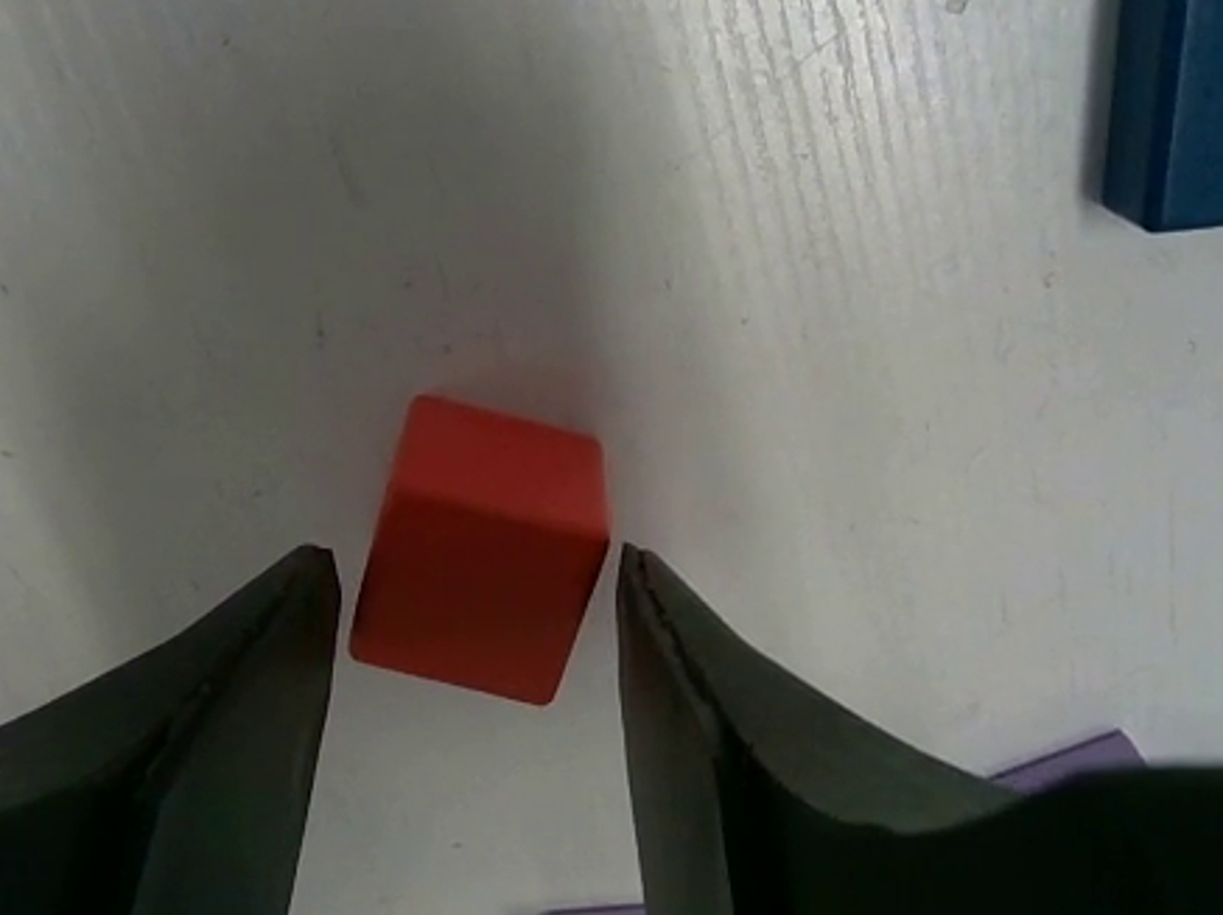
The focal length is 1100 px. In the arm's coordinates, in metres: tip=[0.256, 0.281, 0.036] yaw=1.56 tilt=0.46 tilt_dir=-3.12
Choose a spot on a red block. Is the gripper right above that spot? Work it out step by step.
Red block: pixel (493, 524)
Where the gripper would land: (474, 572)
Offset right in the picture ≈ 0.003 m
Offset up in the picture ≈ 0.010 m
Picture right, in the arm's axes = (cos(yaw), sin(yaw)) = (cos(1.56), sin(1.56)) = (0.011, 1.000)
Picture up, in the arm's axes = (-sin(yaw), cos(yaw)) = (-1.000, 0.011)
Move = offset right * picture right + offset up * picture up = 0.003 * (0.011, 1.000) + 0.010 * (-1.000, 0.011) = (-0.010, 0.003) m
Goal = tip + move = (0.256, 0.281) + (-0.010, 0.003) = (0.246, 0.284) m
Length of the move = sqrt((-0.010)^2 + 0.003^2) = 0.010 m
Lined up (within 0.02 m)? 0.010 < 0.02, so yes
